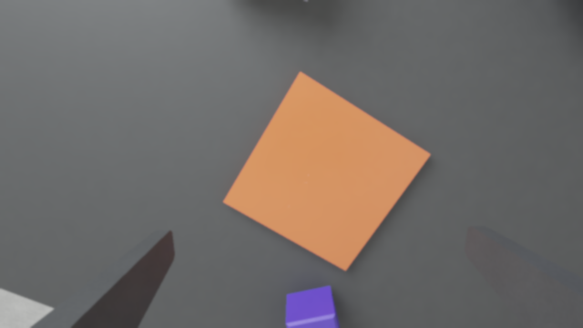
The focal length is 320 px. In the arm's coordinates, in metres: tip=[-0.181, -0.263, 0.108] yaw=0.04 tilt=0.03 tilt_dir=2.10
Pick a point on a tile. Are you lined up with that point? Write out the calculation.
Tile: at (324, 173)
Spot straight below the gripper: (309, 179)
Gap right in the image ≈ 0.009 m
Gap up in the image ≈ 0.003 m
Image right, in the arm's axes = (cos(yaw), sin(yaw)) = (cos(0.04), sin(0.04)) = (0.999, 0.040)
Image up, in the arm's axes = (-sin(yaw), cos(yaw)) = (-0.040, 0.999)
Move = gap right × image right + gap up × image up = 0.009 × (0.999, 0.040) + 0.003 × (-0.040, 0.999) = (0.009, 0.003) m
Target = tip + move = (-0.181, -0.263) + (0.009, 0.003) = (-0.172, -0.260) m
Length of the move = √(0.009² + 0.003²) = 0.009 m
Lined up (within 0.02 m)? 0.009 < 0.02, so yes
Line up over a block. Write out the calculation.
Block: at (311, 309)
Spot straight below the gripper: (309, 179)
Gap right in the image ≈ 0.001 m
Gap up in the image ≈ -0.080 m
Image right, in the arm's axes = (cos(yaw), sin(yaw)) = (cos(0.04), sin(0.04)) = (0.999, 0.040)
Image up, in the arm's axes = (-sin(yaw), cos(yaw)) = (-0.040, 0.999)
Move = gap right × image right + gap up × image up = 0.001 × (0.999, 0.040) + (-0.080) × (-0.040, 0.999) = (0.004, -0.080) m
Target = tip + move = (-0.181, -0.263) + (0.004, -0.080) = (-0.177, -0.343) m
Length of the move = √(0.004² + (-0.080)²) = 0.080 m
Lined up already (within 0.02 m)? 0.080 ≥ 0.02, so no
